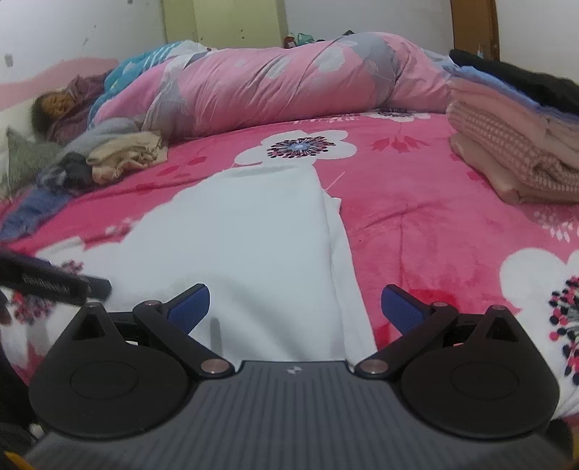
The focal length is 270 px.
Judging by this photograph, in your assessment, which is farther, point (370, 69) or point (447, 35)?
point (447, 35)

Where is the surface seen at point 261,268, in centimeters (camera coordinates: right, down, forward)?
(-2.4, 2.9, 18.2)

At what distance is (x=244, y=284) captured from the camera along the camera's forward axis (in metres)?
0.170

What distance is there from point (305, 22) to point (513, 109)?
8.440ft

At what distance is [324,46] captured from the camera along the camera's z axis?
67.3 cm

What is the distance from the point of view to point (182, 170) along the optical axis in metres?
0.526

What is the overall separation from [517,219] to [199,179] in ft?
1.645

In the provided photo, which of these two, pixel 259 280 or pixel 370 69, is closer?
pixel 259 280

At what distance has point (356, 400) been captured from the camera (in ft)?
0.154

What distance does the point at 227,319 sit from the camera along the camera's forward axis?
0.511 ft

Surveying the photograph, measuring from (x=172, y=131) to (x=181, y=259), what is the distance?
0.641 m

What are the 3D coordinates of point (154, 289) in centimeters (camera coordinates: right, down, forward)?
(-9.6, 4.3, 16.2)

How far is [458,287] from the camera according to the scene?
0.189 meters

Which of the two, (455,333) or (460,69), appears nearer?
(455,333)

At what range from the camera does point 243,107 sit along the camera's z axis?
65.9 centimetres

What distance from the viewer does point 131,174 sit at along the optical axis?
1.840ft

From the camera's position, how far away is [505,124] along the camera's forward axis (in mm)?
285

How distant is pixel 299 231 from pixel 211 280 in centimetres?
8.1

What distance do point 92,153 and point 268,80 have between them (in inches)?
19.82

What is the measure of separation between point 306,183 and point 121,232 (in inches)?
10.61

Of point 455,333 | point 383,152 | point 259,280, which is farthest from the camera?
point 383,152

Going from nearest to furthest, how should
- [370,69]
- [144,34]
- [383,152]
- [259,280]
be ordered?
[259,280] → [383,152] → [370,69] → [144,34]

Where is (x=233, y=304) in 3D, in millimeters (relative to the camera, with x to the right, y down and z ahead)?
(-39, 49, 161)
